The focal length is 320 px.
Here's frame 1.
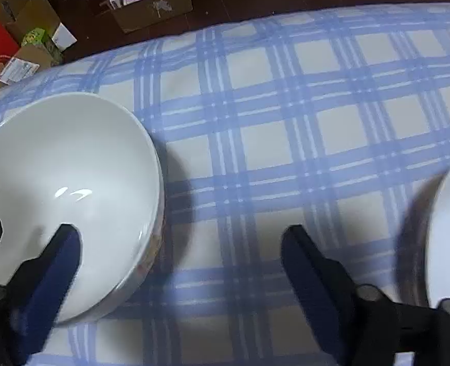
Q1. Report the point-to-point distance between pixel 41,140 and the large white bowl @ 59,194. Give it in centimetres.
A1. 4.0 cm

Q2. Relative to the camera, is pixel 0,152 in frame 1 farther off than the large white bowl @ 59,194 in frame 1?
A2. no

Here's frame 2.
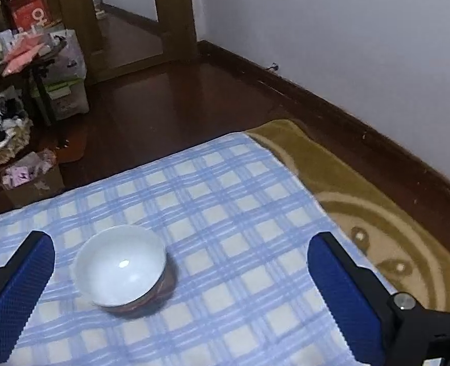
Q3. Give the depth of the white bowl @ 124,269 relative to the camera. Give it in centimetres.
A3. 38.2 cm

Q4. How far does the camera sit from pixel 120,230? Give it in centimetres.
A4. 37.9 cm

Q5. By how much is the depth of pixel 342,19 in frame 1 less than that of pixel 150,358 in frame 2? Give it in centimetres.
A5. 7.8 cm

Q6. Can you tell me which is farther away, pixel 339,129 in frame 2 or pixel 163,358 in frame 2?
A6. pixel 339,129 in frame 2

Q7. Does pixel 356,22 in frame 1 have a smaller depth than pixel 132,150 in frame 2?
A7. yes

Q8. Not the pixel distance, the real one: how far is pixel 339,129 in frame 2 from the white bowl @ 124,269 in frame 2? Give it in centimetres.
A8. 122.8 cm

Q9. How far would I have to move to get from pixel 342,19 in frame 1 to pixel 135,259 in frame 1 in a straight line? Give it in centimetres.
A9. 23.0 cm

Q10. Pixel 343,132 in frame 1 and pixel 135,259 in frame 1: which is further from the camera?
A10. pixel 343,132 in frame 1

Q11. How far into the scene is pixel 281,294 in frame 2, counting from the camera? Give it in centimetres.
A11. 35.1 cm

